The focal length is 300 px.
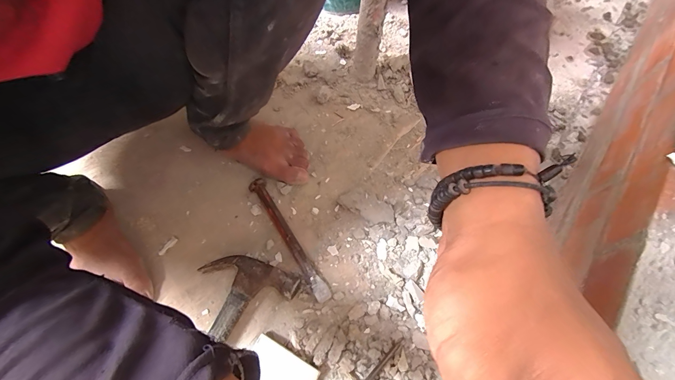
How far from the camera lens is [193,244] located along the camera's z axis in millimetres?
432

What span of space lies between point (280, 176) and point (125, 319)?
308 mm

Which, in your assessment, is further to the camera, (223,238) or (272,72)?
(223,238)

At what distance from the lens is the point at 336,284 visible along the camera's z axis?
405 mm

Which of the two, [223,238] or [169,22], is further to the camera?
[223,238]

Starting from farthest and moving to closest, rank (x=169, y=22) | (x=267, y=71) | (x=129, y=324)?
1. (x=267, y=71)
2. (x=169, y=22)
3. (x=129, y=324)

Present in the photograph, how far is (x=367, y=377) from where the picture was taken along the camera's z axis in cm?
34.6

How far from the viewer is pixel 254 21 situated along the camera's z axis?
0.224 meters

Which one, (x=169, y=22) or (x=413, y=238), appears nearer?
(x=169, y=22)

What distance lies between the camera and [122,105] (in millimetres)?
352

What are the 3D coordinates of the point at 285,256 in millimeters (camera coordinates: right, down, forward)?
(-74, 94, 423)

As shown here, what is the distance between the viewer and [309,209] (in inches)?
18.09

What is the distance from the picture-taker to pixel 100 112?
1.131 feet

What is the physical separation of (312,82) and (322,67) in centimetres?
4.8

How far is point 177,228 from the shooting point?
447mm

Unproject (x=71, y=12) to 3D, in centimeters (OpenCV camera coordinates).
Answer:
(-16.4, -11.0, 18.6)

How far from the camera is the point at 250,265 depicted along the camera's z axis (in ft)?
1.284

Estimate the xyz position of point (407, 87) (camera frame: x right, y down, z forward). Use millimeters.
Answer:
(134, -195, 572)

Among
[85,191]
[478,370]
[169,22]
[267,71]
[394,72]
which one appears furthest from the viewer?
[394,72]

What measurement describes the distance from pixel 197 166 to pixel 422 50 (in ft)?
1.387

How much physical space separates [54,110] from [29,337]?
0.835ft

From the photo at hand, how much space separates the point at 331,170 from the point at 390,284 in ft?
0.657
